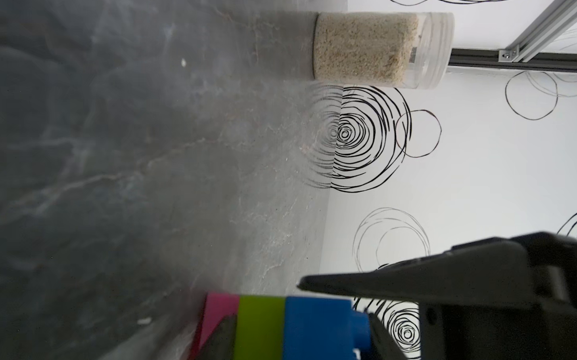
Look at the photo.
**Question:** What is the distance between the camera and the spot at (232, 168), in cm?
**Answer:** 12.1

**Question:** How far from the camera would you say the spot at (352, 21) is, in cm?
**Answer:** 24.4

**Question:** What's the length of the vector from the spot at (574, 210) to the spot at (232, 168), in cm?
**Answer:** 83.5

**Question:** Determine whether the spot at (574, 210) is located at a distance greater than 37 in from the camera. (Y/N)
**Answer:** N

